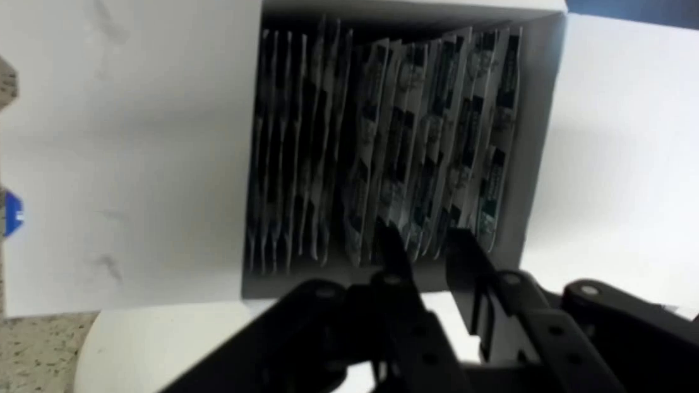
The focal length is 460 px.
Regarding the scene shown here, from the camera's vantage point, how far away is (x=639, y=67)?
16.0 centimetres

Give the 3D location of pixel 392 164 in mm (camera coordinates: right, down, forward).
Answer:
(17, -13, 186)

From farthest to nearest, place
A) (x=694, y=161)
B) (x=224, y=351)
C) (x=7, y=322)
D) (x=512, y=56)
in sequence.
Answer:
(x=7, y=322), (x=512, y=56), (x=694, y=161), (x=224, y=351)

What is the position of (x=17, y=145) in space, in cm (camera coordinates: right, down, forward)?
(-8.1, -1.3, 11.2)

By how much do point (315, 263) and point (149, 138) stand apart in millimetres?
83

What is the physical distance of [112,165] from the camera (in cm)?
12.4

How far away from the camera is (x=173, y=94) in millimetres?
128

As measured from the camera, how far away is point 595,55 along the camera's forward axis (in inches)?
6.37

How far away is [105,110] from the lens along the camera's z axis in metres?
0.120

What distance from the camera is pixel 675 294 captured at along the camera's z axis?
16.9 centimetres

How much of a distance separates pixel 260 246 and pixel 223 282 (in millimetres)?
34

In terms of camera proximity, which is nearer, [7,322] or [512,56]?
[512,56]

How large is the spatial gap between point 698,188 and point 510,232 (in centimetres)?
6.3

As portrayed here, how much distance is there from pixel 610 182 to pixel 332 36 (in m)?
0.112

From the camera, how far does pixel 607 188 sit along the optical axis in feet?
0.548

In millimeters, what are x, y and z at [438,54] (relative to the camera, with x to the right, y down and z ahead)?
(34, -55, 181)

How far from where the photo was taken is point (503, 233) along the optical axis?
18.7 centimetres

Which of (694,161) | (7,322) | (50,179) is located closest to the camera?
(50,179)

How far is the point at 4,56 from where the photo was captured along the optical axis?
10.7 cm

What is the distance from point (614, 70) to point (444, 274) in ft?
0.307

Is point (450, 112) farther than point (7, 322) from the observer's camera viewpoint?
No

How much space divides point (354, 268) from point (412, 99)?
7.0 cm

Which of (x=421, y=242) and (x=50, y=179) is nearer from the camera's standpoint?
(x=50, y=179)
